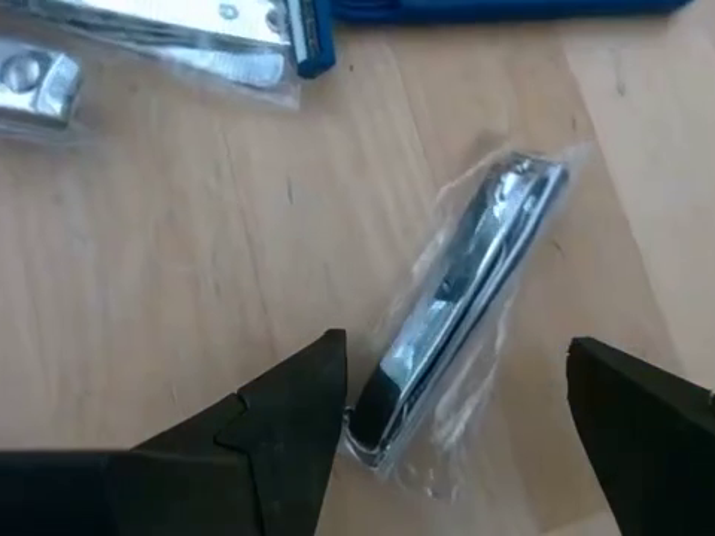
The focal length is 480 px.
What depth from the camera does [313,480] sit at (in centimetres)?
8.3

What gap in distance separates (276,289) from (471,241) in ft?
0.144

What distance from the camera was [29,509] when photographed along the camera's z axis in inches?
1.51

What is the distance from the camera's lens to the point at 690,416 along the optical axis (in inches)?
2.42

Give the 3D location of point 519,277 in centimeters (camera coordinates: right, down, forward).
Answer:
(3.8, 0.2, 11.0)

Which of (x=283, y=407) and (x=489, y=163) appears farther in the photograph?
(x=489, y=163)

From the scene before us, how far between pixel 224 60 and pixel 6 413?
8.4cm

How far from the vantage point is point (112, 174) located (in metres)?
0.106

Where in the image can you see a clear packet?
(452, 304)

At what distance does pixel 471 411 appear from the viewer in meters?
0.105

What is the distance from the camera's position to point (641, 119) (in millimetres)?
118

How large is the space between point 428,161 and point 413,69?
2.3 centimetres

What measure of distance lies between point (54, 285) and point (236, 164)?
0.043m

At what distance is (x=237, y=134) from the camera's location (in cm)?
10.9

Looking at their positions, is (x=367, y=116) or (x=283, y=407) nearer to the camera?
(x=283, y=407)

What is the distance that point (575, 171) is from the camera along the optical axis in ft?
0.375

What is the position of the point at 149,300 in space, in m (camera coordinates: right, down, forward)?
(-0.042, 0.007, 0.103)
